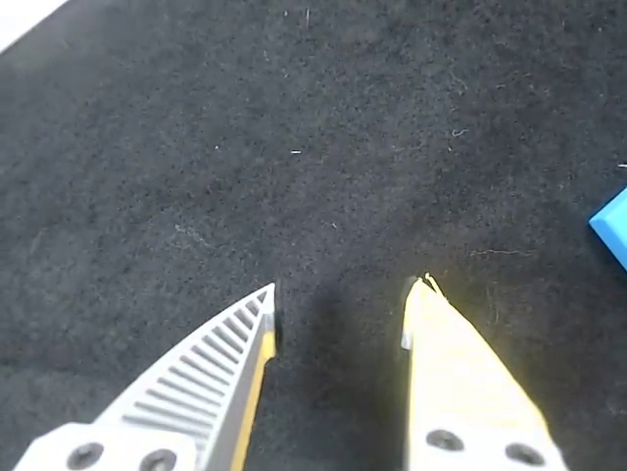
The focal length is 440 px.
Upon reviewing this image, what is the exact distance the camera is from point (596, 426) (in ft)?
0.470

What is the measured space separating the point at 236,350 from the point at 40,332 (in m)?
0.082

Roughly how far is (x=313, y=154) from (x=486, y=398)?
95mm

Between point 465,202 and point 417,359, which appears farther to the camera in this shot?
point 465,202

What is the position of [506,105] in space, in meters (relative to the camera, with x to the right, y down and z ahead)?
(0.072, -0.044, 0.157)

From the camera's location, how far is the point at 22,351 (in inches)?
5.66

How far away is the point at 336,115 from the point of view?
0.156 metres

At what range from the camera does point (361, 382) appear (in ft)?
0.472

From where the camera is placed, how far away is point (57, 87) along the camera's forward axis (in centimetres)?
15.5

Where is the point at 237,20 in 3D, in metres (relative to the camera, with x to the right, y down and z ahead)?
(-0.023, -0.075, 0.160)

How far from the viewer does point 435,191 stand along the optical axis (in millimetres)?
152

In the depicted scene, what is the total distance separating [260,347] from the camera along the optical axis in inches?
4.32

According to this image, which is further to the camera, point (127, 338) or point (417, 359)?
point (127, 338)

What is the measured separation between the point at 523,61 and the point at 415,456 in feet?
0.470

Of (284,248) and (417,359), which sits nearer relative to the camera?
(417,359)

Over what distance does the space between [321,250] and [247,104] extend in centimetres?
5.7

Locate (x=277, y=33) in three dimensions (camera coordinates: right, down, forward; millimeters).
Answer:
(-9, -70, 160)

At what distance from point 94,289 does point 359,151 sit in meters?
0.100

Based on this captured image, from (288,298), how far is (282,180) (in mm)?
40

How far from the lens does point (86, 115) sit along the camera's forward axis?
6.07 inches

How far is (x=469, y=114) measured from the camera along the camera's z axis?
0.513ft
